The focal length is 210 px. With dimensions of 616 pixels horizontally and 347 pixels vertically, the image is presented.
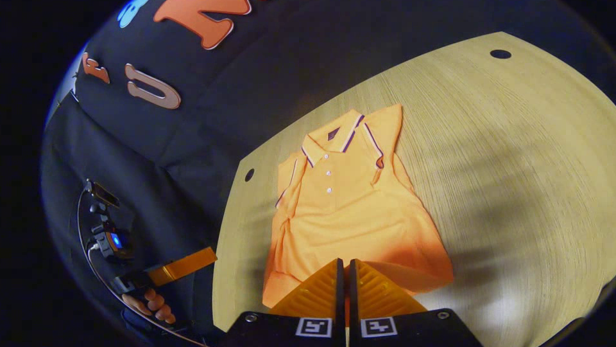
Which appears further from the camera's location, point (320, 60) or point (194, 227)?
point (194, 227)

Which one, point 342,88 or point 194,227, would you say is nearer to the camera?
point 342,88

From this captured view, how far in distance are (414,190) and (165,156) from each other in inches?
38.22

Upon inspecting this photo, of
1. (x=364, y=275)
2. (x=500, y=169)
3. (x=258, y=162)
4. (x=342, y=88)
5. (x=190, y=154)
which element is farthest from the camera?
(x=190, y=154)

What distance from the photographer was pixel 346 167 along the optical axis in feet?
1.20

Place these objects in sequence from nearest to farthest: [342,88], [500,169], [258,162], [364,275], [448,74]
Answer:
[364,275] → [500,169] → [448,74] → [342,88] → [258,162]

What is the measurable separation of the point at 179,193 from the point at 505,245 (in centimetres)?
111.1

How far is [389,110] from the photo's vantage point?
35.8 centimetres

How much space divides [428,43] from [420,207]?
1.580ft

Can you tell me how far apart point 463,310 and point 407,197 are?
0.18 m

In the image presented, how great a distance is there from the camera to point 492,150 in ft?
0.62

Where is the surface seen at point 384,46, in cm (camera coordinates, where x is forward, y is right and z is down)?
(39.7, 17.3, -36.4)

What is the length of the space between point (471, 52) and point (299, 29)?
16.26 inches

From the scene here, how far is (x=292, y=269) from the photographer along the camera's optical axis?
315 millimetres

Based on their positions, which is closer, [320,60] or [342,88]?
[320,60]

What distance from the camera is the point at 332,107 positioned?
1.798 feet

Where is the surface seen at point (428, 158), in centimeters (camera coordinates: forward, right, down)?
(26.1, 17.3, -2.6)

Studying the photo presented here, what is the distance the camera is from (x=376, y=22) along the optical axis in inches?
13.13

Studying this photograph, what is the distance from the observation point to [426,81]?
344 mm

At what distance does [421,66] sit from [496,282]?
51.2cm

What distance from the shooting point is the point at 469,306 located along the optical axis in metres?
0.12

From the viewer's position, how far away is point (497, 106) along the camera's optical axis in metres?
0.20

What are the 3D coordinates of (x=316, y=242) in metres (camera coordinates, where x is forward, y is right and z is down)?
(0.317, 0.011, 0.127)
